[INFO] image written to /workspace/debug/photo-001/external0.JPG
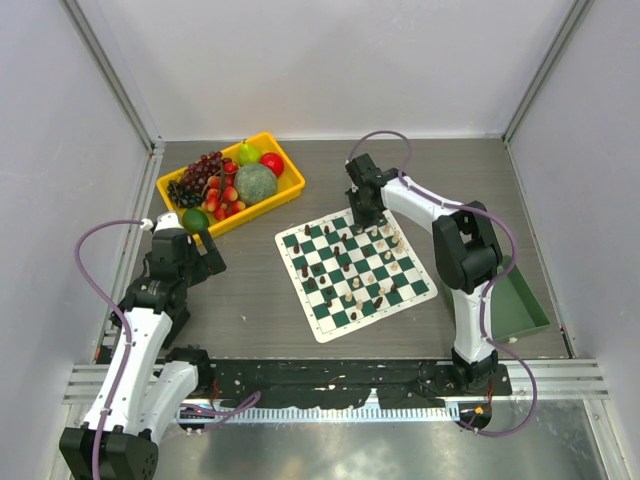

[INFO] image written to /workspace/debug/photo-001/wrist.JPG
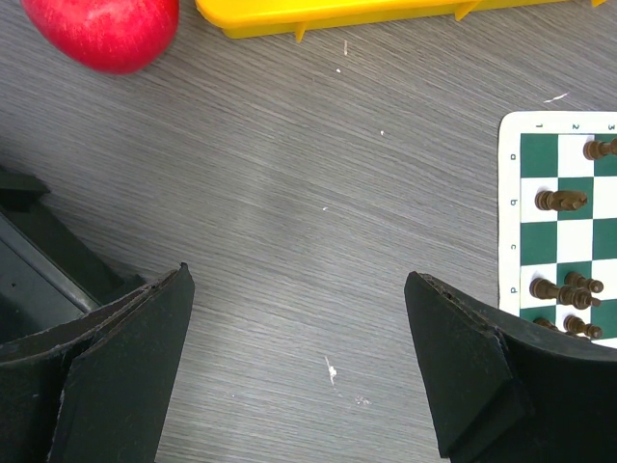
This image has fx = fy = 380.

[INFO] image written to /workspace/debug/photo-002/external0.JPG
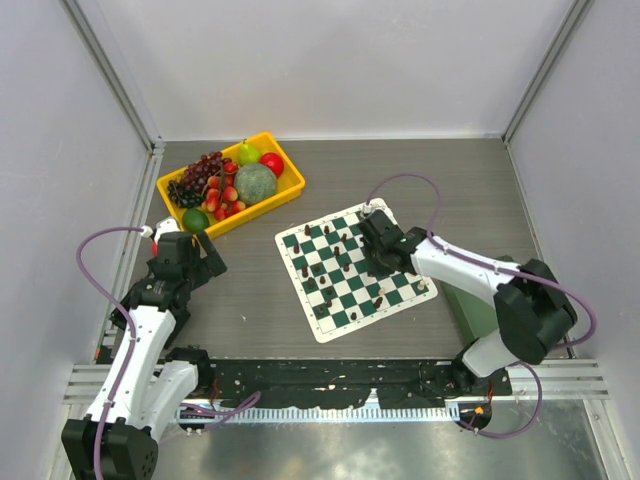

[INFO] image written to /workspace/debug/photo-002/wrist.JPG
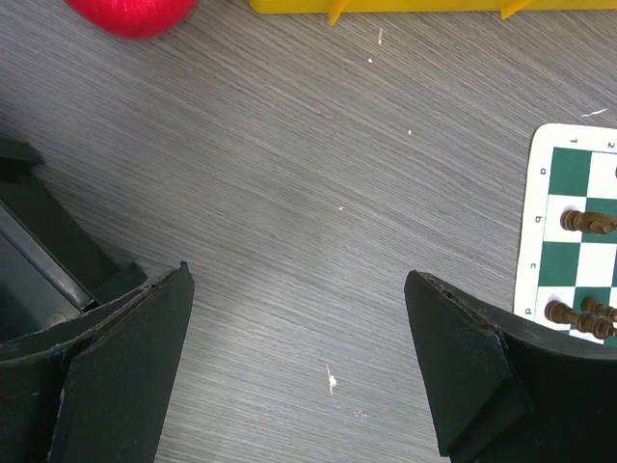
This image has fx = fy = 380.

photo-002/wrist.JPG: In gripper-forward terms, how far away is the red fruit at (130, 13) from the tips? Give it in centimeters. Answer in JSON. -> {"value_cm": 11.4}
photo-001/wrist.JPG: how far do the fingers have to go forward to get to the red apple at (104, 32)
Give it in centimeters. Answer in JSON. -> {"value_cm": 12.2}
